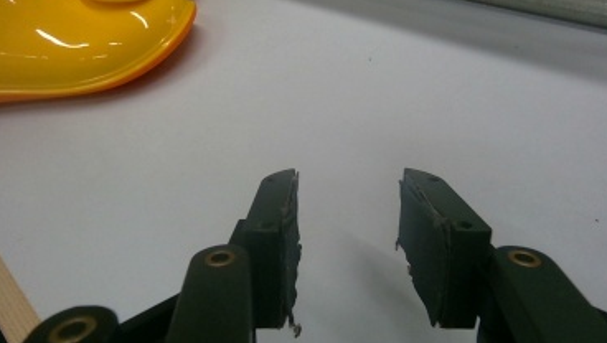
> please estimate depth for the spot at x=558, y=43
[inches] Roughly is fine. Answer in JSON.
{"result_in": 7}
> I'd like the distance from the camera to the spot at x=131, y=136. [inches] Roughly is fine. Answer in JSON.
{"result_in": 8}
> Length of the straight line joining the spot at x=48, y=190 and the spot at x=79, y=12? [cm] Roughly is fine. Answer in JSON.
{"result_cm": 15}
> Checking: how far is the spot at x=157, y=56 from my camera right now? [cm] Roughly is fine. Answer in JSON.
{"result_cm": 22}
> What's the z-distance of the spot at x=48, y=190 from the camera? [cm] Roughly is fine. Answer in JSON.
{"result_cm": 19}
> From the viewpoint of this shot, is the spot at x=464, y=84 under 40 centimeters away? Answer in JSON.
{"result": true}
